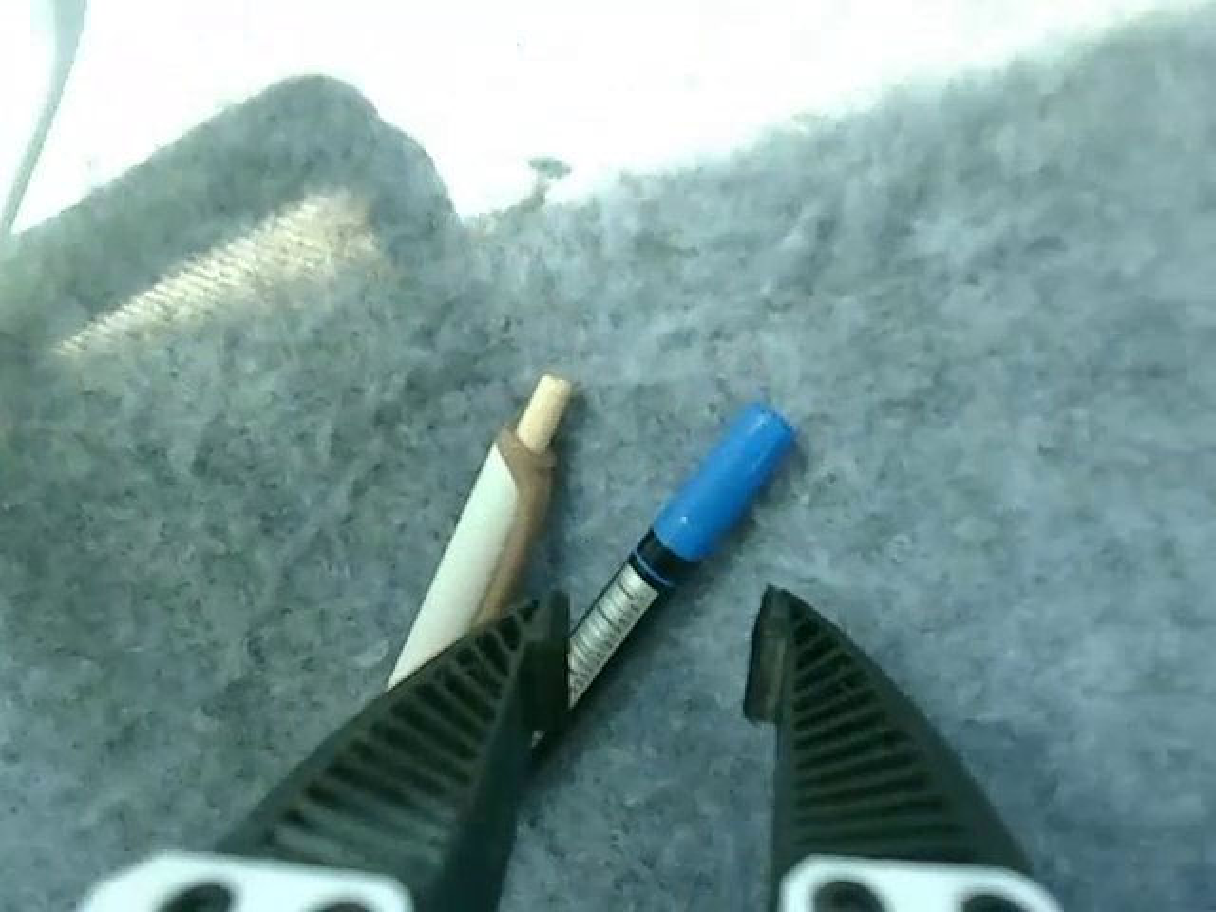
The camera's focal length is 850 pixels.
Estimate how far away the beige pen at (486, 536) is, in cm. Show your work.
Physical size ≈ 1.3 cm
Opposite edges: (456, 523), (527, 555)
Size in pixels = sqrt((527 - 456)^2 + (555 - 523)^2) = 78 px
Distance from the camera = focal length * physical size / size in pixels = 850 * 1.3 / 78 = 14.2 cm
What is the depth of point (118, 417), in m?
0.17
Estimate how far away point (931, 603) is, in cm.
13.3
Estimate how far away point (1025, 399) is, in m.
0.13
